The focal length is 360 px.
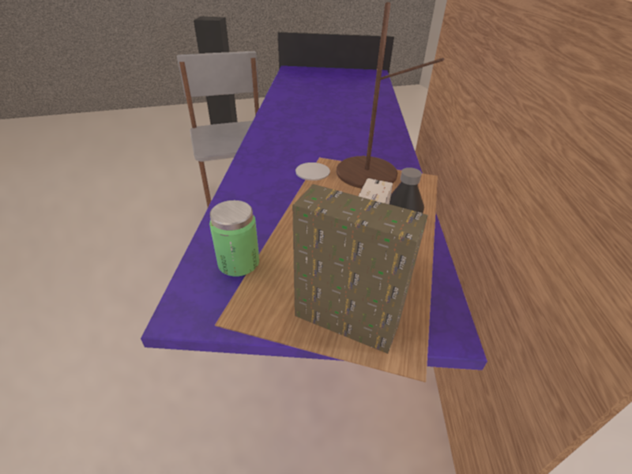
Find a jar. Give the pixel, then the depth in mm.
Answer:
(235, 238), 583 mm

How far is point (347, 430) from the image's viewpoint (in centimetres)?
127.3

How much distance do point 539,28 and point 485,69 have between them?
295 millimetres

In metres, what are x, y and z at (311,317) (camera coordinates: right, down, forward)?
(-0.007, 0.125, 0.560)

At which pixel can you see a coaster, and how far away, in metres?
(313,171), 0.936 metres

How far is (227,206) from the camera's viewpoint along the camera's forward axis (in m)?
0.604

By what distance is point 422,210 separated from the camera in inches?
22.69

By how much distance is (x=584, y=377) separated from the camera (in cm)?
62.9

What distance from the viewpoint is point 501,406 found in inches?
35.75

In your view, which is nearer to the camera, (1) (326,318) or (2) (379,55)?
(1) (326,318)

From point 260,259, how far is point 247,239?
0.089 metres

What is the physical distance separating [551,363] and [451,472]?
68.9 cm

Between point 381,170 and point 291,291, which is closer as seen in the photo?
point 291,291

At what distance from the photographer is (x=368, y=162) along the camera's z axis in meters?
0.915

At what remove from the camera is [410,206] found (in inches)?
22.22

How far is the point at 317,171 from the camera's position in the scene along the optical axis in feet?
3.083

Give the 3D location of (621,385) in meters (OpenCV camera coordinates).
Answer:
(0.463, 0.226, 0.551)

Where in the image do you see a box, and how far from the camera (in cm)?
(353, 263), 45.4 cm

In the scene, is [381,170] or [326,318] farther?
[381,170]

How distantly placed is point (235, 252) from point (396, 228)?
0.971ft
